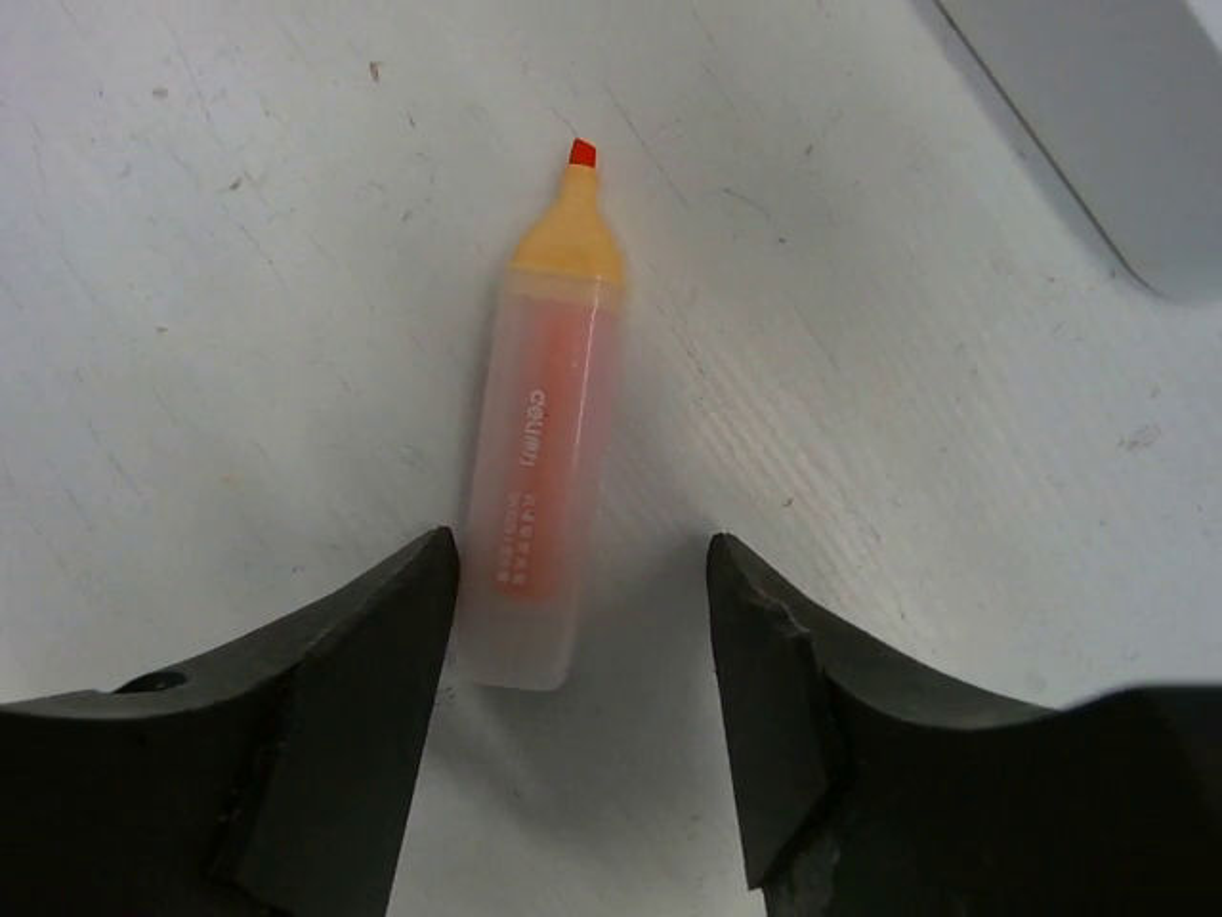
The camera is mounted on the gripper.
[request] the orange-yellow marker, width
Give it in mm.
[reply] roughly 24 millimetres
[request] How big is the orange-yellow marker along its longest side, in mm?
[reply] It's 105 millimetres long.
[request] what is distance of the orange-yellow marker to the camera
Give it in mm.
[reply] I'd estimate 136 millimetres.
